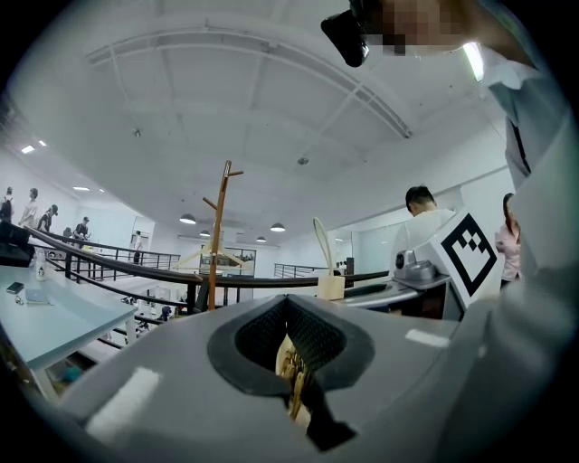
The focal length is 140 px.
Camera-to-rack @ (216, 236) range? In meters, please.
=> 0.63
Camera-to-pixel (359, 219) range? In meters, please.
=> 3.12
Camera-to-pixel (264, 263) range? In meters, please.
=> 6.61
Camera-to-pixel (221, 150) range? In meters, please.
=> 2.78
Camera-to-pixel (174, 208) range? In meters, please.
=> 4.33
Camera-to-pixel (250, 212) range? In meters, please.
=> 5.52
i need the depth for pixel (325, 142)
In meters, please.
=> 2.60
